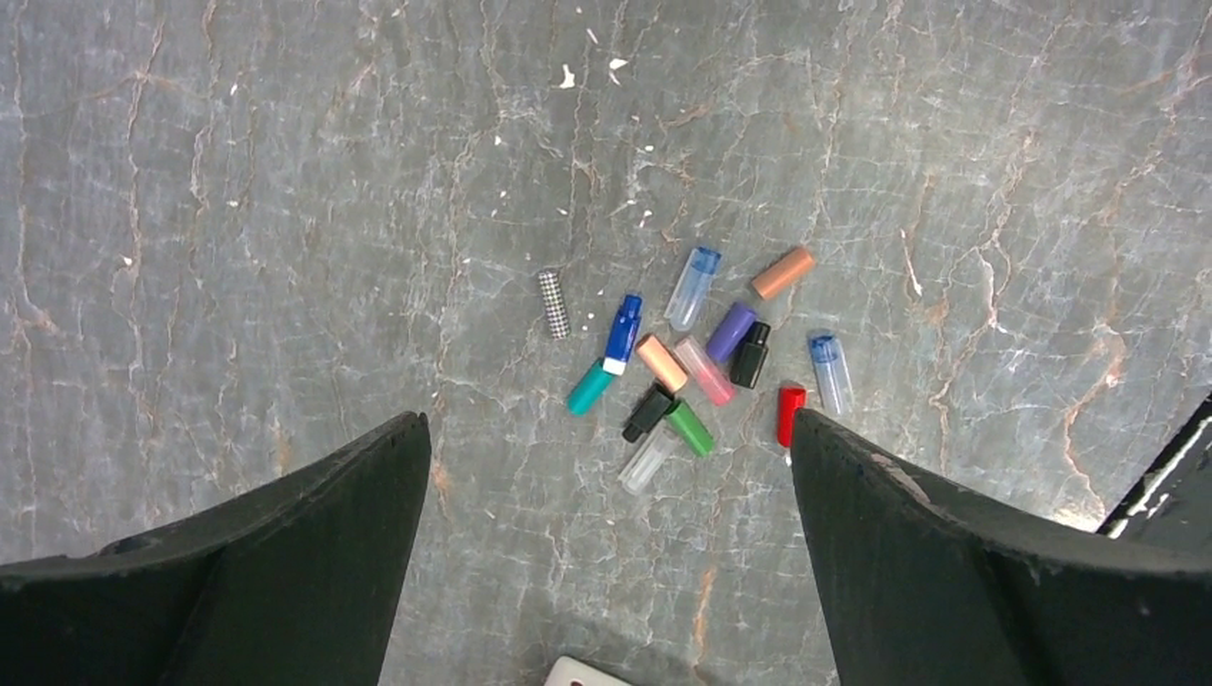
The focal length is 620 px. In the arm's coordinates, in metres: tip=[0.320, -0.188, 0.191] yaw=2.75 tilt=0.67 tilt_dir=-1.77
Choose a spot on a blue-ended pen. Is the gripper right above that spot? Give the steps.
Blue-ended pen: pixel (625, 327)
Spot straight below the gripper: (664, 305)
Offset right in the image ≈ -0.020 m
Offset up in the image ≈ -0.010 m
Image right, in the arm's axes = (cos(yaw), sin(yaw)) = (cos(2.75), sin(2.75)) = (-0.924, 0.382)
Image up, in the arm's axes = (-sin(yaw), cos(yaw)) = (-0.382, -0.924)
Move = offset right × image right + offset up × image up = -0.020 × (-0.924, 0.382) + (-0.010) × (-0.382, -0.924) = (0.022, 0.002) m
Goal = tip + move = (0.320, -0.188) + (0.022, 0.002) = (0.342, -0.186) m
Distance to move = √(0.022² + 0.002²) = 0.022 m
Lined up (within 0.02 m)? 0.022 ≥ 0.02, so no
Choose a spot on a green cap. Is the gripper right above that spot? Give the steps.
Green cap: pixel (679, 418)
Spot straight below the gripper: (664, 305)
Offset right in the image ≈ 0.009 m
Offset up in the image ≈ -0.058 m
Image right, in the arm's axes = (cos(yaw), sin(yaw)) = (cos(2.75), sin(2.75)) = (-0.924, 0.382)
Image up, in the arm's axes = (-sin(yaw), cos(yaw)) = (-0.382, -0.924)
Move = offset right × image right + offset up × image up = 0.009 × (-0.924, 0.382) + (-0.058) × (-0.382, -0.924) = (0.014, 0.057) m
Goal = tip + move = (0.320, -0.188) + (0.014, 0.057) = (0.334, -0.131) m
Distance to move = √(0.014² + 0.057²) = 0.059 m
Lined up (within 0.02 m)? 0.059 ≥ 0.02, so no
